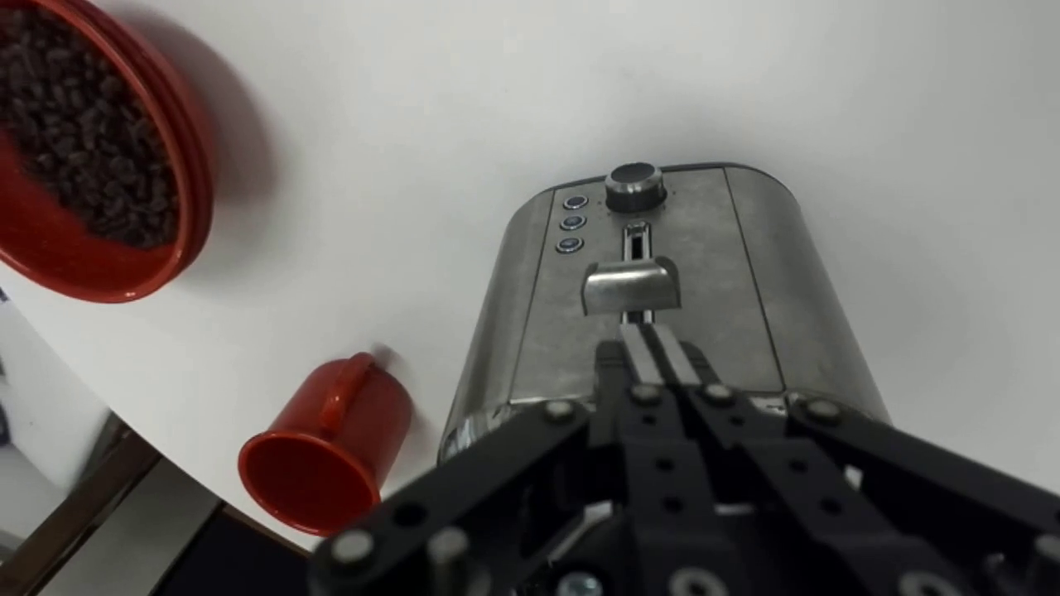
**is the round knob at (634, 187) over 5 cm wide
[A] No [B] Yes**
A

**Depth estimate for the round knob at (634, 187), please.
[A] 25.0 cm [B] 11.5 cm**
A

